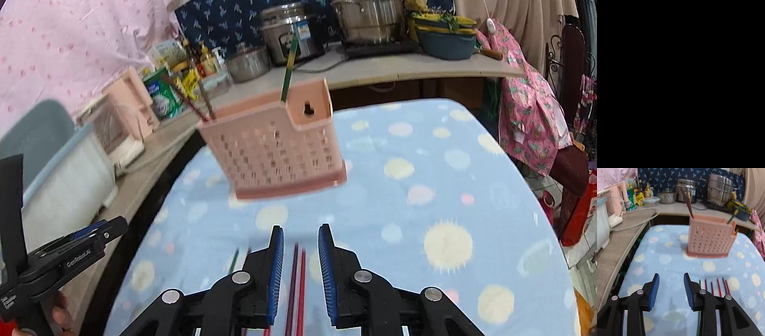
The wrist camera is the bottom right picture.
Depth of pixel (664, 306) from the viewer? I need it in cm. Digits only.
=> 19.8
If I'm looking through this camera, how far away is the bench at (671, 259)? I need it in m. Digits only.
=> 0.316
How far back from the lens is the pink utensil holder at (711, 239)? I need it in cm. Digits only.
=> 27.9
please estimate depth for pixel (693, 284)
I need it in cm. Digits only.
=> 9.4
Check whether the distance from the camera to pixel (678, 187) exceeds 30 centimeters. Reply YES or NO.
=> YES.
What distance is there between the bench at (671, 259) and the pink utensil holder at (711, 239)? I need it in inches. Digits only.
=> 6.2
